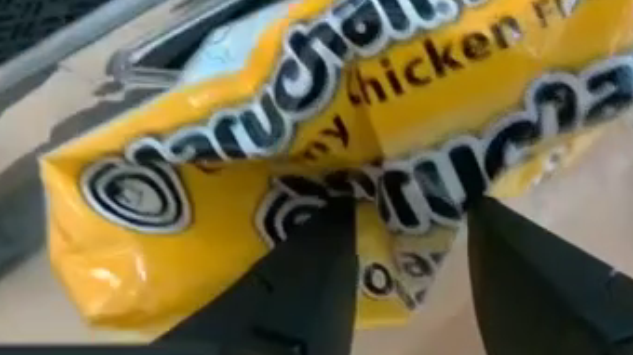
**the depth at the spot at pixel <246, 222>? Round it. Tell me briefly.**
I'd estimate 10 centimeters.

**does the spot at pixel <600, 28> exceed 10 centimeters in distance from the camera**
no

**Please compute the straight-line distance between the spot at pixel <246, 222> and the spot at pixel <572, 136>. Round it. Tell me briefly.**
5 centimeters or so.

